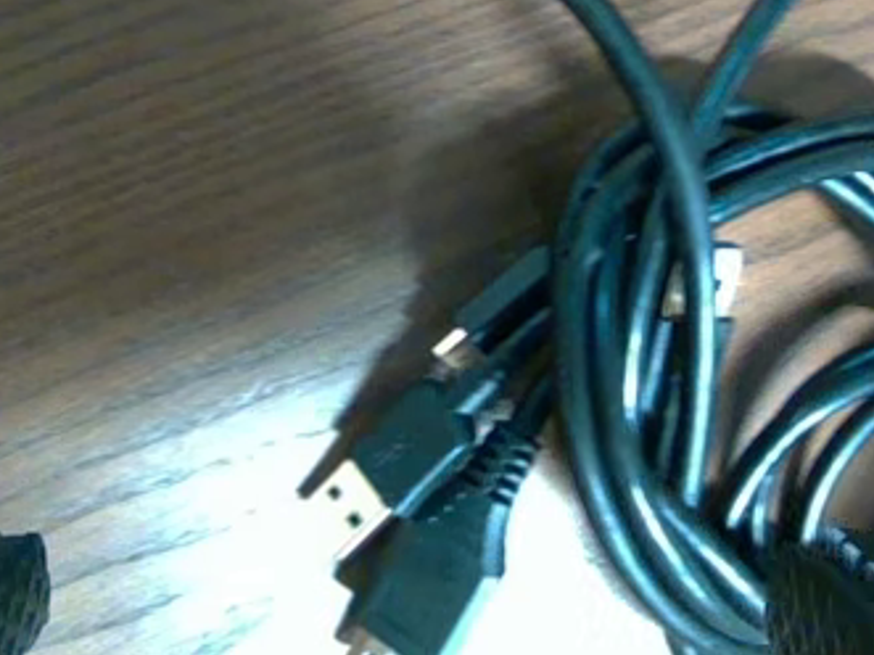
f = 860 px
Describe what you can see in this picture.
Dark cables lie looped and bundled together on a surface with a wood grain look. Several plug ends stick out from the bundle, including one with a metal USB tip. A bright patch of light shines on the surface near the plugs.
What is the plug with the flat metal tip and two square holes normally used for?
Connecting devices for power or data.
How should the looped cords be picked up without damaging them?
Grip the bundled loops gently, not the plug tips.
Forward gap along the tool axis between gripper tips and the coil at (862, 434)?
6.8 cm
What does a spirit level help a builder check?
Whether a surface is level or upright.
